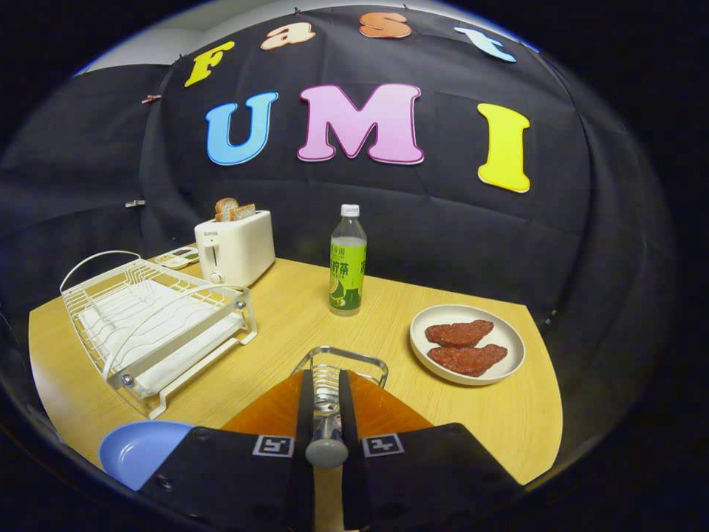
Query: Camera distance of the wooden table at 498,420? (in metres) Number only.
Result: 0.193
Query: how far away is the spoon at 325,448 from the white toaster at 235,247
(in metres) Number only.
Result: 0.439
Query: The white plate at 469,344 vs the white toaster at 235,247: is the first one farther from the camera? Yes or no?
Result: no
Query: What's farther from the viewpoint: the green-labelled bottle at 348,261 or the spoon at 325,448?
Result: green-labelled bottle
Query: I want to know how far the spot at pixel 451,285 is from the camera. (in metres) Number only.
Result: 0.645
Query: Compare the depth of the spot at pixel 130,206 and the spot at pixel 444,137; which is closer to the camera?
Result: spot at pixel 444,137
